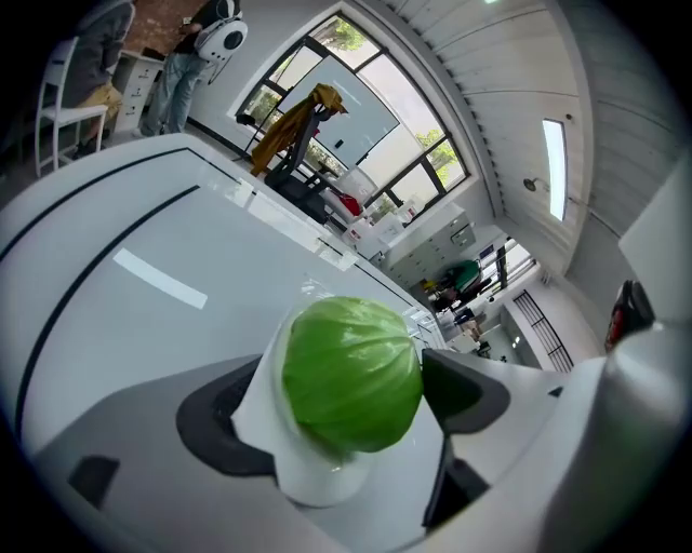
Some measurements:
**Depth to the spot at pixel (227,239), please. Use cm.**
23.6 cm

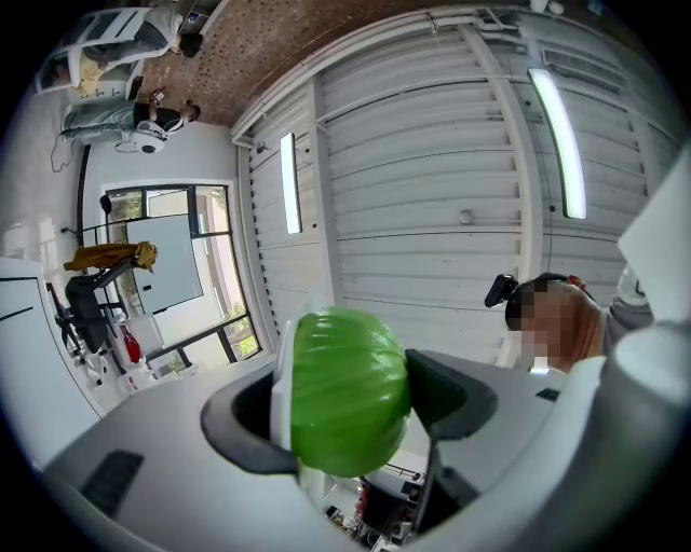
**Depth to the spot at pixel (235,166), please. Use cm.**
240.5 cm

